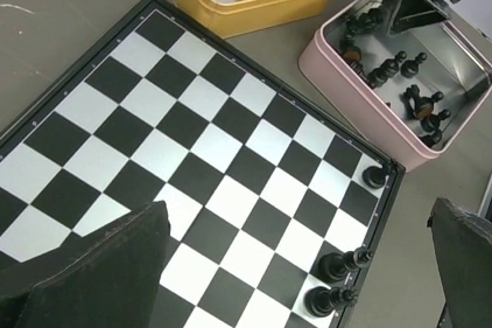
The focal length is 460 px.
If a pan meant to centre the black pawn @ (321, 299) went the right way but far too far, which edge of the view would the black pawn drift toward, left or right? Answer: left
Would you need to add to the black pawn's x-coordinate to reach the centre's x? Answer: no
